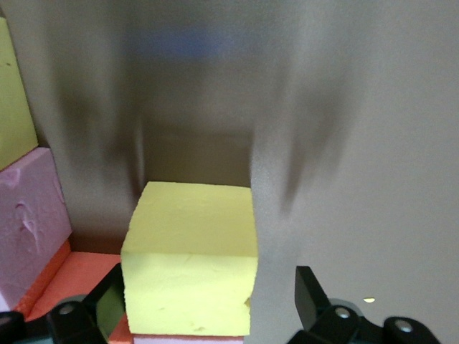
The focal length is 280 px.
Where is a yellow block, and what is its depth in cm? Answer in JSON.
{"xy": [191, 251], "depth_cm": 11.8}
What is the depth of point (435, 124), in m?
0.15
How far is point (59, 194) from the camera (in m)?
0.17
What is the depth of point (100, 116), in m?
0.15
